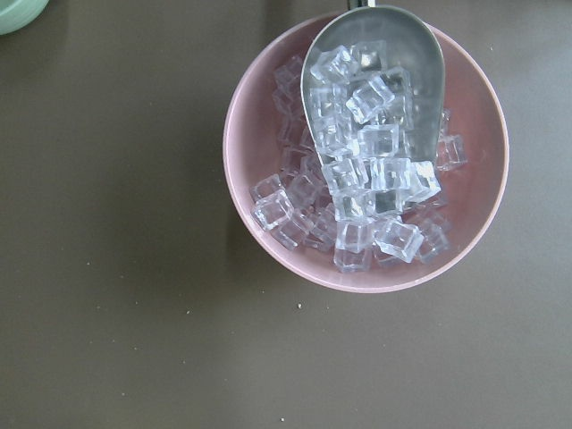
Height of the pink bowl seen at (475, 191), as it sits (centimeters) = 9.5
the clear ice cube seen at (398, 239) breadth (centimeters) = 3.0
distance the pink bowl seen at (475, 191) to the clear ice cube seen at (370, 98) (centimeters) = 10.9
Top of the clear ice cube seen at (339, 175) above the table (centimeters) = 8.8
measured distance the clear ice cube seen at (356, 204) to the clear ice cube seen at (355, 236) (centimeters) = 2.4
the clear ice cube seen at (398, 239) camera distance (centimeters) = 28.7
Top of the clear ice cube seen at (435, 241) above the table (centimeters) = 7.9
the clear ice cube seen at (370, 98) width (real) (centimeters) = 2.9
